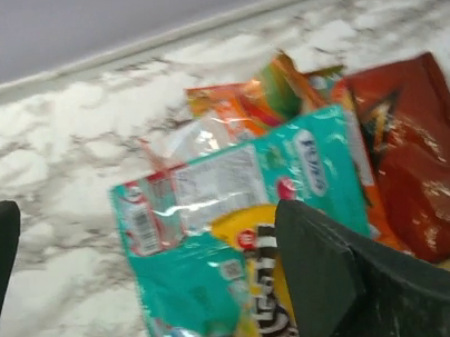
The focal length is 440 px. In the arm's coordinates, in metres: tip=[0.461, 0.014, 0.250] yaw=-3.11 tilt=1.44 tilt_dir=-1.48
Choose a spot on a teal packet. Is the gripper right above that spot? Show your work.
Teal packet: pixel (188, 275)
Where the gripper would land: (278, 322)
Error right in the picture ≈ -0.043 m
Error up in the picture ≈ 0.022 m
Picture right, in the arm's axes = (cos(yaw), sin(yaw)) = (cos(-3.11), sin(-3.11)) = (-1.000, -0.032)
Picture up, in the arm's axes = (-sin(yaw), cos(yaw)) = (0.032, -1.000)
Move = error right * picture right + error up * picture up = -0.043 * (-1.000, -0.032) + 0.022 * (0.032, -1.000) = (0.044, -0.021) m
Goal = tip + move = (0.461, 0.014) + (0.044, -0.021) = (0.505, -0.007) m
Length of the move = sqrt(0.044^2 + (-0.021)^2) = 0.049 m
Lined up (within 0.02 m)? 0.049 >= 0.02, so no
